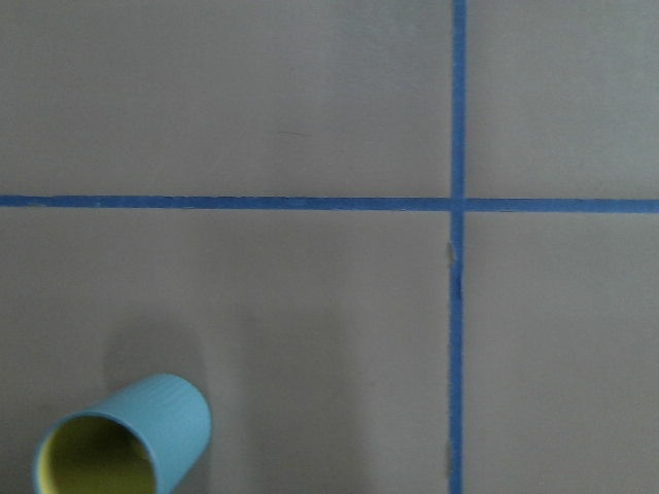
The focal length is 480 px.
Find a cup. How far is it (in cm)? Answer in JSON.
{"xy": [159, 424], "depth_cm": 31.1}
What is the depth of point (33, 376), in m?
0.395
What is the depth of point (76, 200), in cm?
39.2
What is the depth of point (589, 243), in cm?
35.0
